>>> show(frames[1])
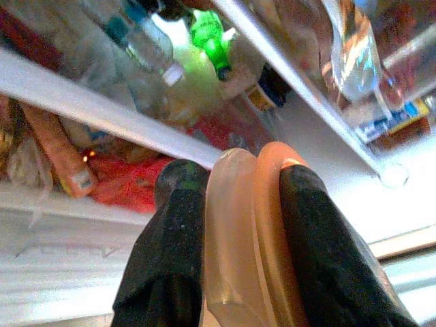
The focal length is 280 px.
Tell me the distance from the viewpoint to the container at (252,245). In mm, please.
Its depth is about 68 mm.
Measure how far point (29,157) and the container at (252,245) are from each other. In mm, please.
Looks like 420 mm.
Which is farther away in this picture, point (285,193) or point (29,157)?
Point (29,157) is the farther one.
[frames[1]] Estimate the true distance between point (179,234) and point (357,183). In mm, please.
I get 555 mm.
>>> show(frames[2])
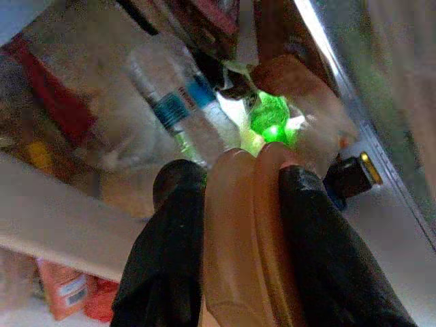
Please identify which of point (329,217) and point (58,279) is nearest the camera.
That would be point (329,217).
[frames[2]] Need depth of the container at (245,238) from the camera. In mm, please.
I'd estimate 69 mm.
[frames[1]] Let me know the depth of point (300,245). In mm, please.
About 63 mm.
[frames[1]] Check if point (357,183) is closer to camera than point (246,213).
No.
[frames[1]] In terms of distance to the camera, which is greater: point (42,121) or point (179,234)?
It would be point (42,121).
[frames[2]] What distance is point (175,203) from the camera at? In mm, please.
Depth: 71 mm.
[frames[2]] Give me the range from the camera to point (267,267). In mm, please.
Maybe 63 mm.
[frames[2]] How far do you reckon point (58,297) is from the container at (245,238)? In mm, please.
roughly 321 mm
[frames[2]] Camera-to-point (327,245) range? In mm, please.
It's about 59 mm away.
